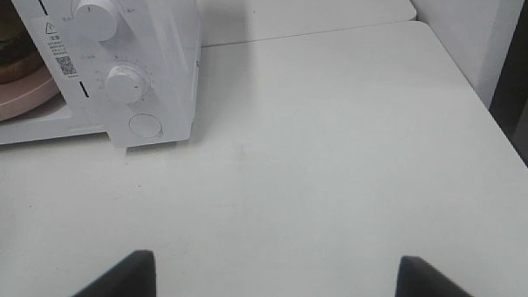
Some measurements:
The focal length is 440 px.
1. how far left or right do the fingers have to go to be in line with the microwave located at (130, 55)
Left: 140mm
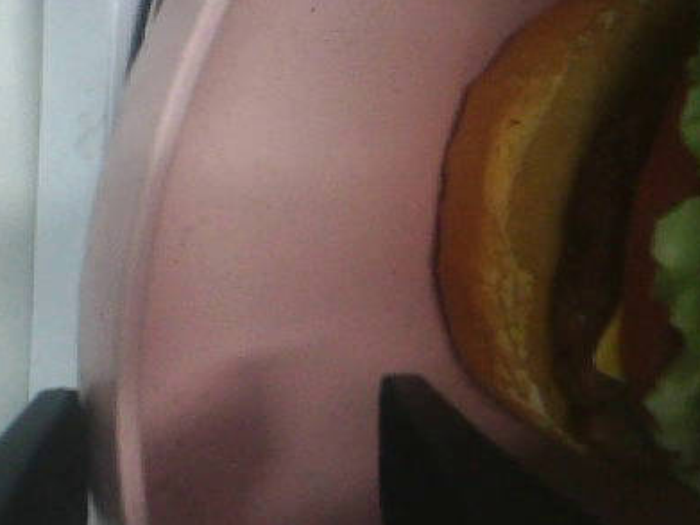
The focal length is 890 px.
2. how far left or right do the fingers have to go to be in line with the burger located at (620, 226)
Right: 72mm
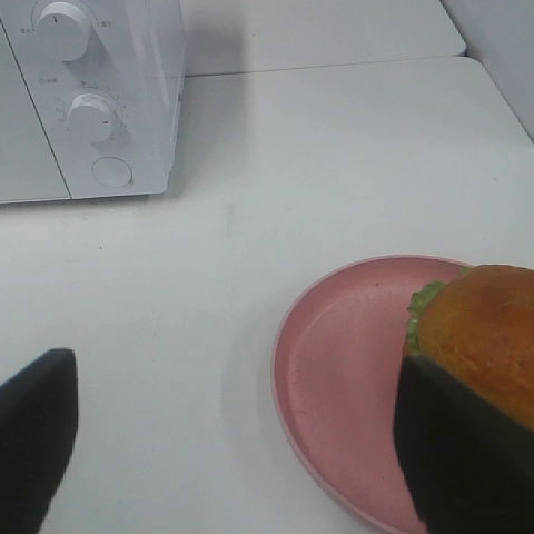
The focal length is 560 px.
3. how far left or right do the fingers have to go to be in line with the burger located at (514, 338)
Right: 141mm
